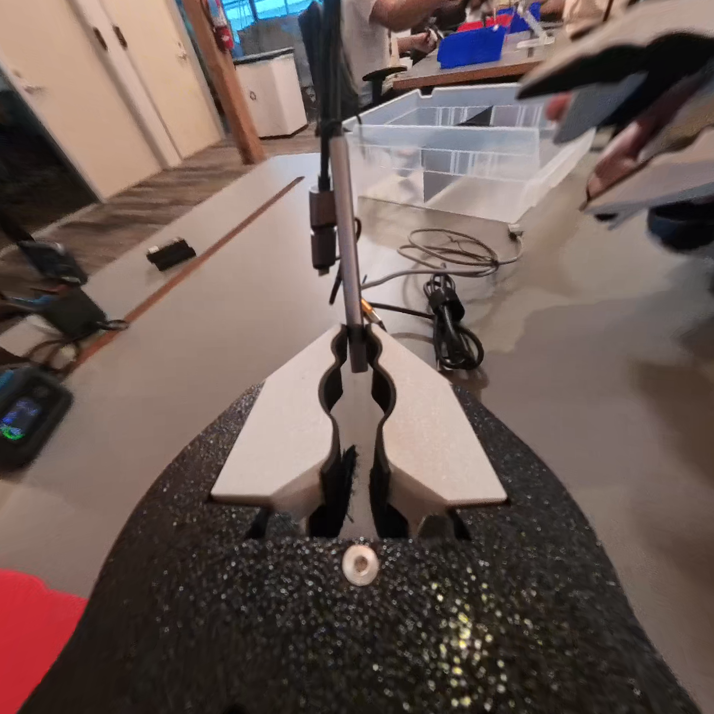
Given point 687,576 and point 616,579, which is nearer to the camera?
point 616,579

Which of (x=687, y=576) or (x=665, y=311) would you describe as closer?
(x=687, y=576)

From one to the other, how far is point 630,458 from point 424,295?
0.674 ft

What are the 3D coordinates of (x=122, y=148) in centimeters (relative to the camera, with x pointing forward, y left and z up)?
(328.3, 257.4, 228.1)

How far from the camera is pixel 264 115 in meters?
3.806

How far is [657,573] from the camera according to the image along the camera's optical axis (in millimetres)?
145

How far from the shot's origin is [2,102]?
2.487 metres

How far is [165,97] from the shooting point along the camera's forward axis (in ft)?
11.724

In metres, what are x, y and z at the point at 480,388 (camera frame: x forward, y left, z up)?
(0.229, -0.094, -0.024)

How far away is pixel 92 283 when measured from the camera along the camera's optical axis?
445mm

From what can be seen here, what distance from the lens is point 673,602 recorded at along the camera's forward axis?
13.7cm

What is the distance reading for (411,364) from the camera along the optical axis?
0.104 meters

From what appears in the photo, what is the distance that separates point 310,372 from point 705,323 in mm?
322

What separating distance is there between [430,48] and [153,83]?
345.5 cm

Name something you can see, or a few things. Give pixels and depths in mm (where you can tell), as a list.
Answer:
- screen (32,417): 249 mm
- dark adapter (323,231): 123 mm
- bundled black cable (452,328)
- coiled grey cable (452,247)
- clear plastic bin (463,154)
- slim grey hub (345,231): 120 mm

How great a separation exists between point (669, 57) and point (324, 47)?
16.5 centimetres

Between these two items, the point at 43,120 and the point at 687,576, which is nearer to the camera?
the point at 687,576

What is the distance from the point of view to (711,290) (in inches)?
10.15
